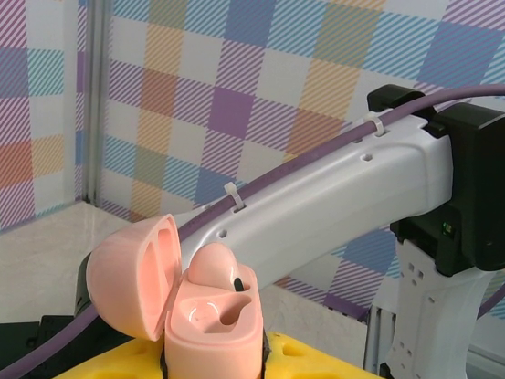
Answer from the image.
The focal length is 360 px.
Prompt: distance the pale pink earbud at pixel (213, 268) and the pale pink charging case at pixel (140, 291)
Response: 26 millimetres.

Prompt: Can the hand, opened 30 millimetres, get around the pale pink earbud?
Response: Yep.

